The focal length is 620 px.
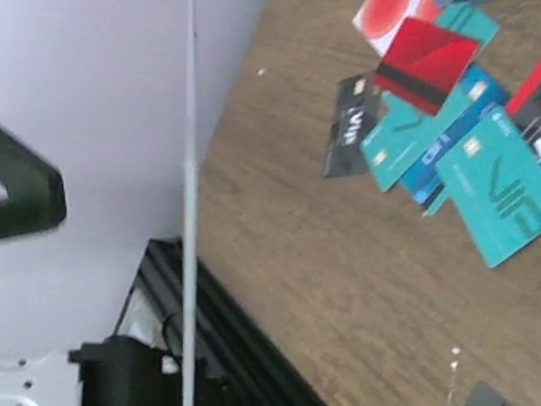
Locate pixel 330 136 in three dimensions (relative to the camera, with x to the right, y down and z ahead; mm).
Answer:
(48, -55, 532)

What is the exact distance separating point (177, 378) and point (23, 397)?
0.132 meters

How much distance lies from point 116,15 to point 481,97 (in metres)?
0.433

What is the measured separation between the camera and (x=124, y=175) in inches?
29.73

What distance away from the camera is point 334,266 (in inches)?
19.14

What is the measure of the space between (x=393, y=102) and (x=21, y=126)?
0.422 metres

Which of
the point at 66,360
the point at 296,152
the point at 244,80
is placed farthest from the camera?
the point at 244,80

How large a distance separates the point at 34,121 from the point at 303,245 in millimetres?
359

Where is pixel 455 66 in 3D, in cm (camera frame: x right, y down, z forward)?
(12.1, -9.0, 43.7)

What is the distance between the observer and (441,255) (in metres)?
0.407

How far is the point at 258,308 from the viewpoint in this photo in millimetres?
555

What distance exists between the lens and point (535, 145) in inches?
14.63

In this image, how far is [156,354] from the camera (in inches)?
19.70

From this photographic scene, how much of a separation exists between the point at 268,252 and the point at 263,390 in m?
0.122

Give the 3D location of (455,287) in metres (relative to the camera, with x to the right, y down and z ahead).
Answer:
(0.110, 0.051, 0.391)

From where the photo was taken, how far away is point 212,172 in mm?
695

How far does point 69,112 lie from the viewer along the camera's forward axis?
69.9cm

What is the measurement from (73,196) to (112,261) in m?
0.105

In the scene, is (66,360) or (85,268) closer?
(66,360)

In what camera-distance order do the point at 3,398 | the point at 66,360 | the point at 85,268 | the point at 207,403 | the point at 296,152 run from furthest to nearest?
1. the point at 85,268
2. the point at 296,152
3. the point at 207,403
4. the point at 66,360
5. the point at 3,398

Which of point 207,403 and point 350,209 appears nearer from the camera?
point 350,209

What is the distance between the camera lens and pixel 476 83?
419mm

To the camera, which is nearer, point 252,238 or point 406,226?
point 406,226
